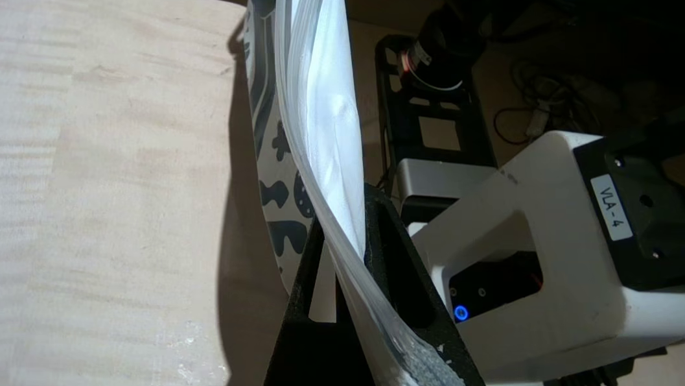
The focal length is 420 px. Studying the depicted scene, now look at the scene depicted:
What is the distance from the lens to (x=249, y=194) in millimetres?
249

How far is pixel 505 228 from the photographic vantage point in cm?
34.1

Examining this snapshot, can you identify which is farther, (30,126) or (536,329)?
(536,329)

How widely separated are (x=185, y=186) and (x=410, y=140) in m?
0.364

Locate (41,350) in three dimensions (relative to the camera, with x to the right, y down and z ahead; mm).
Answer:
(-134, 70, 175)

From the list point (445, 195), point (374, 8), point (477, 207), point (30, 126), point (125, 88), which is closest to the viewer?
point (30, 126)

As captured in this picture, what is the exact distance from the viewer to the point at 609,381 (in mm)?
467

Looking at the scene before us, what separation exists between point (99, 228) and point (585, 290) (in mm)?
279

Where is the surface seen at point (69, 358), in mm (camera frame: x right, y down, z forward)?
(-123, 74, 177)

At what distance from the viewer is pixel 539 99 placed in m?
1.585

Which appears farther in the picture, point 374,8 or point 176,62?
point 374,8

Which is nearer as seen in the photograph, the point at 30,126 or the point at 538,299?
the point at 30,126

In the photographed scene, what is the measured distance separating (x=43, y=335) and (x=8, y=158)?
9.6cm

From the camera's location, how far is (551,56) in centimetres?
170.9

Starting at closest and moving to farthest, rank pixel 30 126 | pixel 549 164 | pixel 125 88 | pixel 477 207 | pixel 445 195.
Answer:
1. pixel 30 126
2. pixel 125 88
3. pixel 549 164
4. pixel 477 207
5. pixel 445 195

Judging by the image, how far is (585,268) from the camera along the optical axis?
26.0 centimetres

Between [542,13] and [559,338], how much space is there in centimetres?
36.8

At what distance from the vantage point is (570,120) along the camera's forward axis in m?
1.570

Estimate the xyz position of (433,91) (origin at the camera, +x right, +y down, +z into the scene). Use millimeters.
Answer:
(121, -137, 584)

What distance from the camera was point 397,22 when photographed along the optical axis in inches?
58.62

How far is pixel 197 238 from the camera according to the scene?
22.5 centimetres

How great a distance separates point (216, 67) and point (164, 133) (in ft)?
0.217

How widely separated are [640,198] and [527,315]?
106 mm
